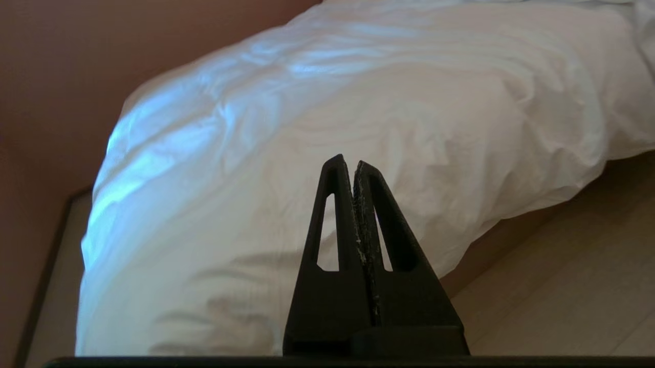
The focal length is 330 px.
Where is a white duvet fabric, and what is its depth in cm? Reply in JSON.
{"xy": [485, 97], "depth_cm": 57.7}
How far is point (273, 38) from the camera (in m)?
1.667
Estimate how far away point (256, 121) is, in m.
0.805
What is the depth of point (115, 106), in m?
2.304
